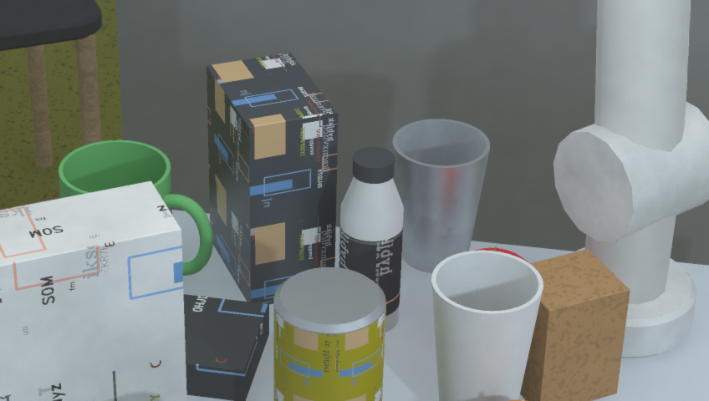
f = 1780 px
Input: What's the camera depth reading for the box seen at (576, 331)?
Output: 4 ft
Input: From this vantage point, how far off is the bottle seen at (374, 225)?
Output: 4 ft
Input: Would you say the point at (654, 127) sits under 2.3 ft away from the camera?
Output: nope
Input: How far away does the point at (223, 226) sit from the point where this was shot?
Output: 5 ft
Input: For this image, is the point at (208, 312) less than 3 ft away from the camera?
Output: nope
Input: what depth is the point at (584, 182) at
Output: 4 ft
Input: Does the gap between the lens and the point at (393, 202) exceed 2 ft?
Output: yep
